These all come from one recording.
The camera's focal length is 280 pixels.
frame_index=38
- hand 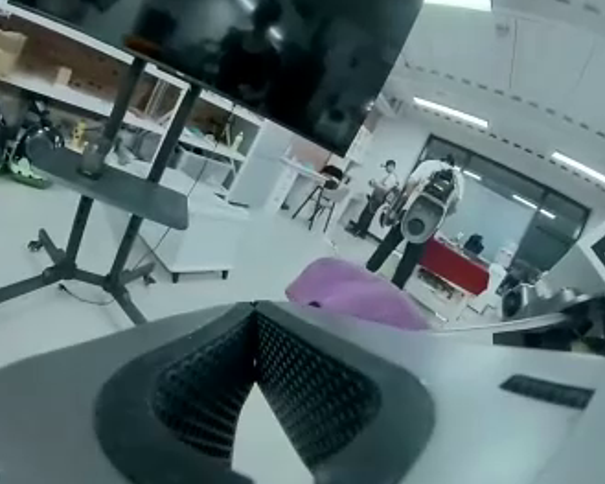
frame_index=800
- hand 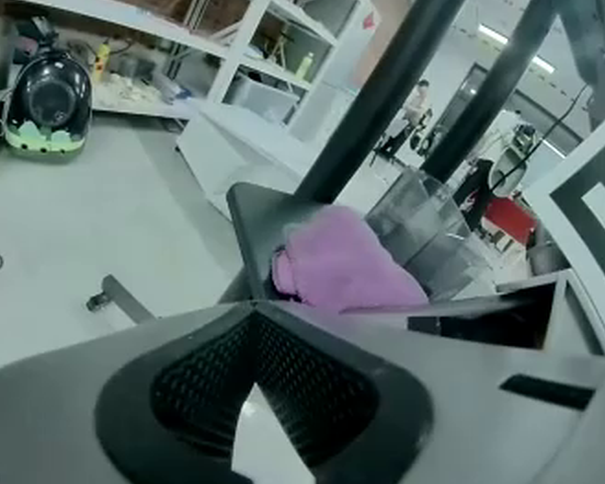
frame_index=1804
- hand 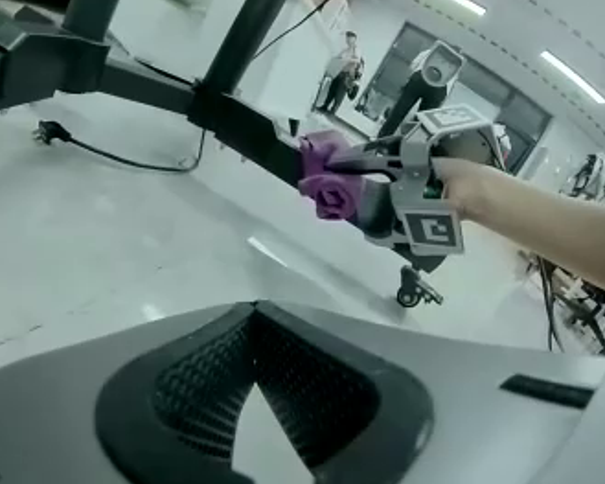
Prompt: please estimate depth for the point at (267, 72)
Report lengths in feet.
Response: Somewhere near 2.2 feet.

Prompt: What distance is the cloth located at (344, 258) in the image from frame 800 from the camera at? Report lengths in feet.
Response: 0.6 feet or so.

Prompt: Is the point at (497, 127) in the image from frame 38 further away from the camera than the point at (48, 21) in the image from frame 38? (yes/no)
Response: Yes

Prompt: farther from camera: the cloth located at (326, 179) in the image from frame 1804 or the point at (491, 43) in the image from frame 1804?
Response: Farther: the point at (491, 43) in the image from frame 1804

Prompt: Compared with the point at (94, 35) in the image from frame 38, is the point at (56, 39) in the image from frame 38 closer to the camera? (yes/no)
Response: No

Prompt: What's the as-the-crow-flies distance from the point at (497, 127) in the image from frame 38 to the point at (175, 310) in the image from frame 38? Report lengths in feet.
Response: roughly 17.9 feet

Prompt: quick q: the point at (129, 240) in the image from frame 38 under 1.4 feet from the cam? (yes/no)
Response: No

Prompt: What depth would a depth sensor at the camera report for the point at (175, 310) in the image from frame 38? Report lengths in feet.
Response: The depth is 4.3 feet.

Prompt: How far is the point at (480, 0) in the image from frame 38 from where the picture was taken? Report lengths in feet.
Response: About 4.5 feet from the camera.

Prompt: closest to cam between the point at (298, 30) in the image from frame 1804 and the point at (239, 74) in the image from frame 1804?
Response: The point at (239, 74) in the image from frame 1804, I think.

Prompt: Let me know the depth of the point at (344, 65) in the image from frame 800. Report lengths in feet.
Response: The camera is 7.5 feet from the point at (344, 65) in the image from frame 800.

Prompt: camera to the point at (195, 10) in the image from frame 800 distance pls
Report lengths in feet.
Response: About 4.5 feet.

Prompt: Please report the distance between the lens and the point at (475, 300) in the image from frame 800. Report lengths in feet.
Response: Looks like 0.4 feet.

